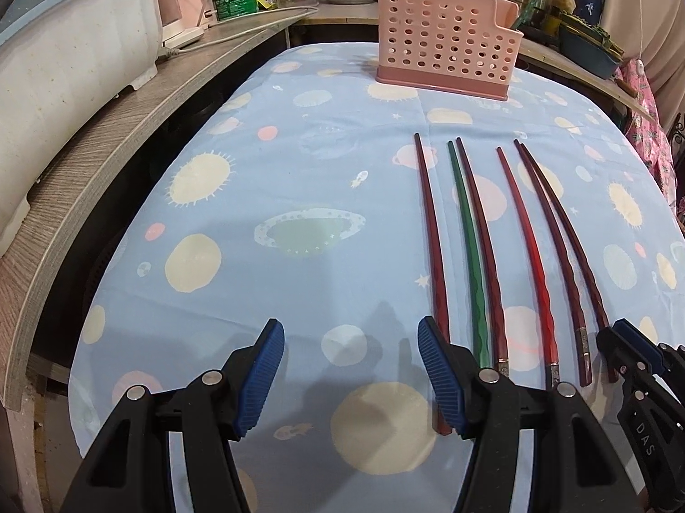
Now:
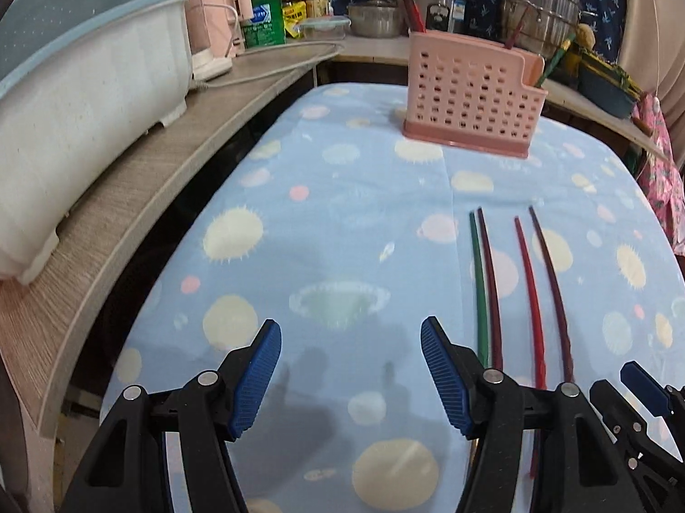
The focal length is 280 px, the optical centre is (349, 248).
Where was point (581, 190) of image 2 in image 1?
[565, 130]
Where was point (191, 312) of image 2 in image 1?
[154, 258]
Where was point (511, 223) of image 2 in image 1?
[494, 152]
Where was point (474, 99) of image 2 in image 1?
[447, 41]
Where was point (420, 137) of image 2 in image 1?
[394, 82]
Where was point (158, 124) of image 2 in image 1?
[129, 88]
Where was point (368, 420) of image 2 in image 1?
[346, 361]
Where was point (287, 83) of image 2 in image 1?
[258, 42]
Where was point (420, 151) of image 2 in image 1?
[394, 93]
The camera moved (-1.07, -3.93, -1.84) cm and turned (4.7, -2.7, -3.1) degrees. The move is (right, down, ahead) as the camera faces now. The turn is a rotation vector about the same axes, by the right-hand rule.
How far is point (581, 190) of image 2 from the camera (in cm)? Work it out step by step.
In image 1: (565, 130)
Lens distortion: too large to triangulate
Estimated depth ≈ 28.6 cm
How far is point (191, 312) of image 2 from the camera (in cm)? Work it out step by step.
In image 1: (154, 258)
Lens distortion: too large to triangulate
Estimated depth ≈ 20.5 cm
